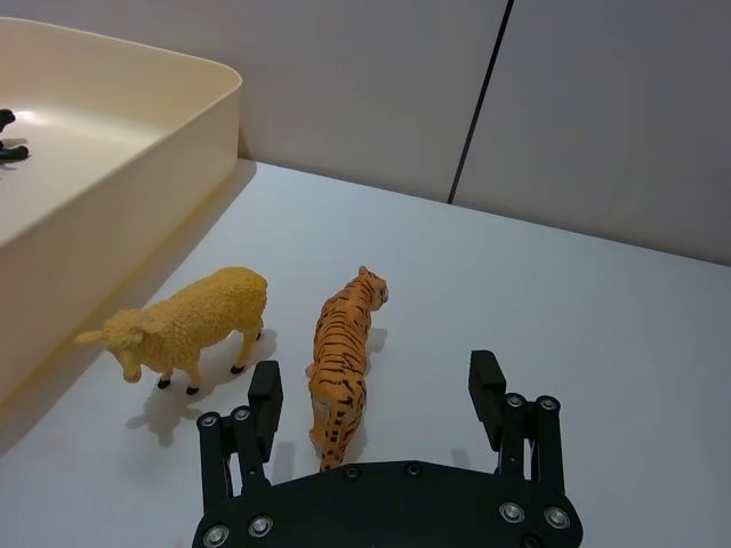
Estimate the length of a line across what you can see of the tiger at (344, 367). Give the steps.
Actual span: about 2.3 cm
Edge pixels: (313, 361), (365, 372)
Apparent span = sqrt((365 - 313)^2 + (372 - 361)^2) = 53 px
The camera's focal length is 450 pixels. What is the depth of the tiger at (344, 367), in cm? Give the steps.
Distance from the camera = focal length * actual span / apparent span = 450 * 2.3 / 53 = 19.5 cm
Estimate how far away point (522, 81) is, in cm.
36.3
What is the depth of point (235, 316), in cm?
21.3
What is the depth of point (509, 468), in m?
0.134
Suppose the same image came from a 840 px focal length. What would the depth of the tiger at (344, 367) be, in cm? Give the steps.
Distance from the camera = focal length * actual span / apparent span = 840 * 2.3 / 53 = 36.5 cm
